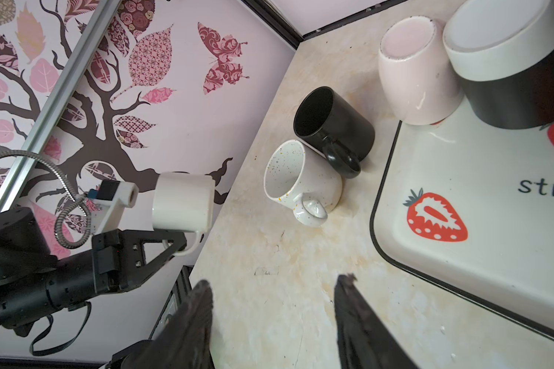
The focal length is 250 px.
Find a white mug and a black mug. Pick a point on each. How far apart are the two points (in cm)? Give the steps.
White mug: pixel (183, 197), depth ≈ 35.5 cm
Black mug: pixel (331, 127), depth ≈ 33.2 cm
Gap across the image ≈ 22.5 cm
Depth gap = 35.5 - 33.2 = 2.3 cm
Straight-line distance = √(gap across the image² + depth gap²) = √(22.5² + 2.3²) = 22.6 cm
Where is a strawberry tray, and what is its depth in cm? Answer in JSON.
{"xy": [504, 212], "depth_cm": 22.2}
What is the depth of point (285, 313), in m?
0.37
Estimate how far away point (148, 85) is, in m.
0.64
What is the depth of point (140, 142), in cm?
64.6
